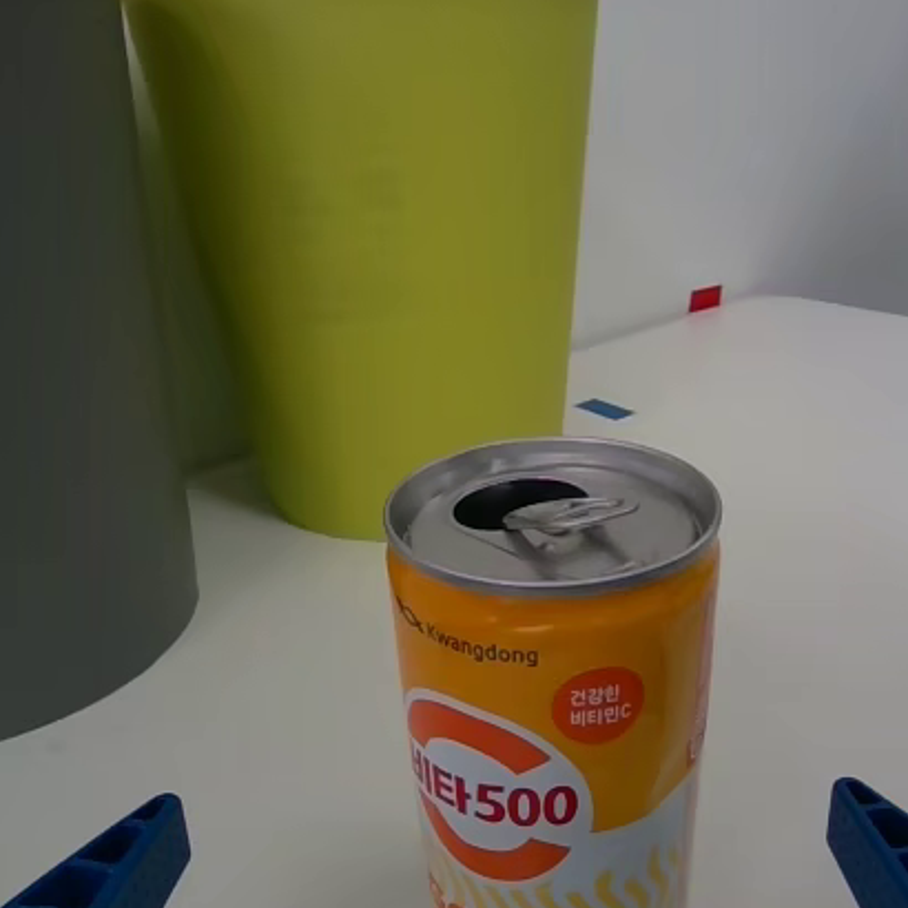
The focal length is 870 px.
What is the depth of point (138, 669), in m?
0.328
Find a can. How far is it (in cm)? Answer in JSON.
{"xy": [552, 782], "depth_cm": 13.1}
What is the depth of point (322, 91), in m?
0.302
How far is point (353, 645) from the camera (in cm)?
33.9
